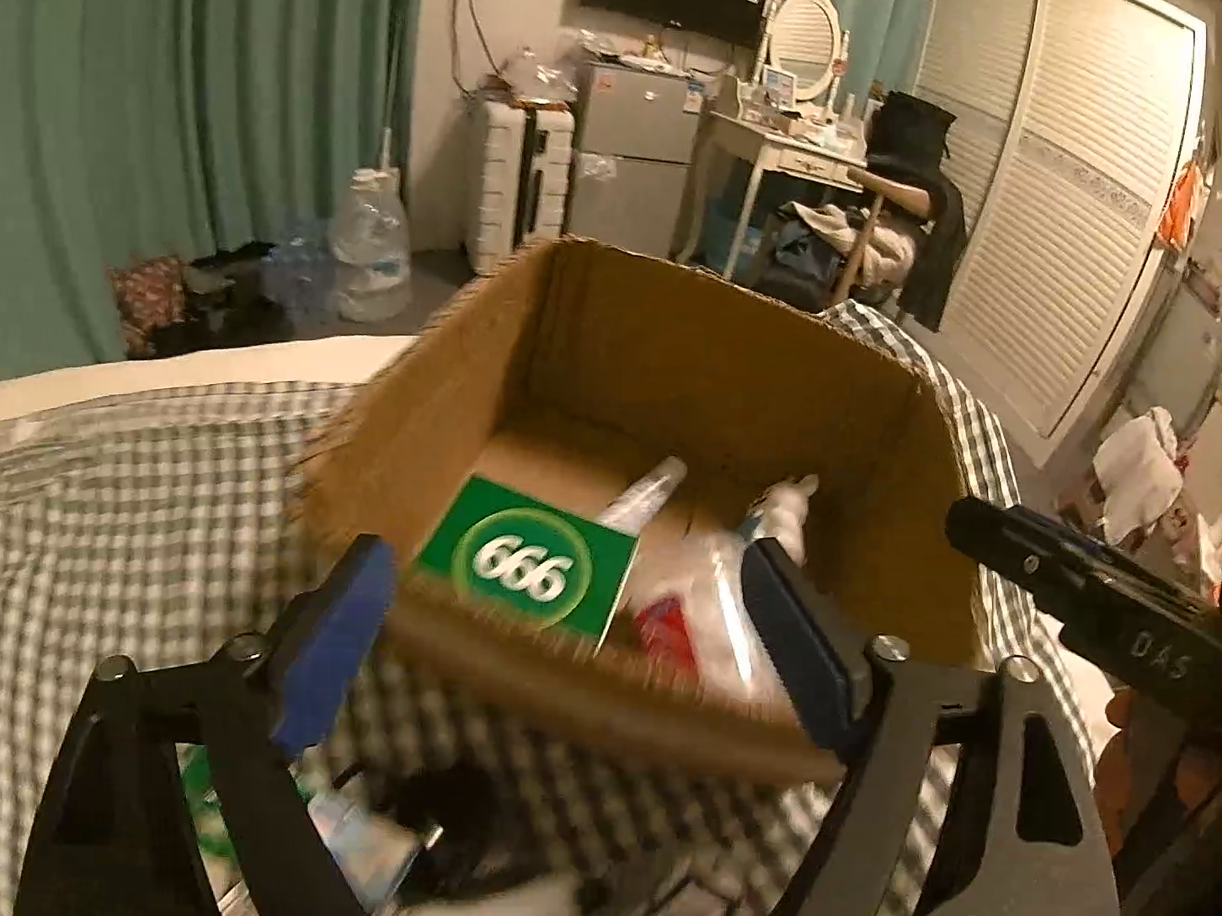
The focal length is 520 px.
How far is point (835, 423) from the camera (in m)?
0.311
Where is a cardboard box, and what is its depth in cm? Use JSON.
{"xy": [584, 364], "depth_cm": 36.3}
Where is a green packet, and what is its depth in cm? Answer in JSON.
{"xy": [509, 551], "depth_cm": 23.0}
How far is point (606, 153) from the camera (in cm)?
150.7
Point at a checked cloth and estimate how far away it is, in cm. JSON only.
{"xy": [134, 482], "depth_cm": 29.0}
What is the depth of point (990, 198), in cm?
153.6
